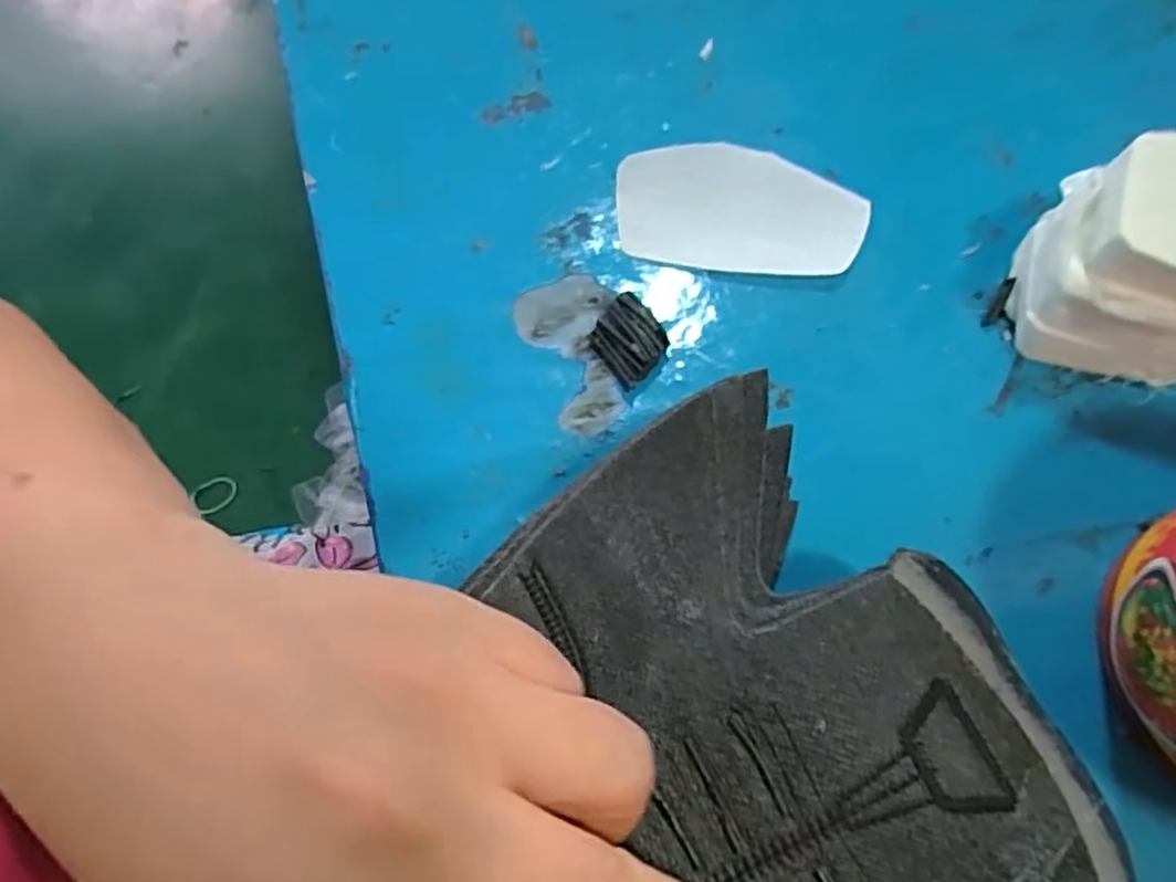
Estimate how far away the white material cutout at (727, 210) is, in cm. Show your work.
Edges: (615, 193), (870, 216)
True span ≈ 9.8 cm
Span in pixels = √((870 - 615)² + (216 - 193)²) = 256 px
Focal length ≈ 770 px
Depth = focal length · true span / span in pixels = 770 · 9.8 / 256 = 29.5 cm
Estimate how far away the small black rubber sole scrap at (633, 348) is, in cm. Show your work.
Edges: (602, 311), (655, 372)
True span ≈ 2.8 cm
Span in pixels = √((655 - 602)² + (372 - 311)²) = 81 px
Depth = focal length · true span / span in pixels = 770 · 2.8 / 81 = 26.6 cm
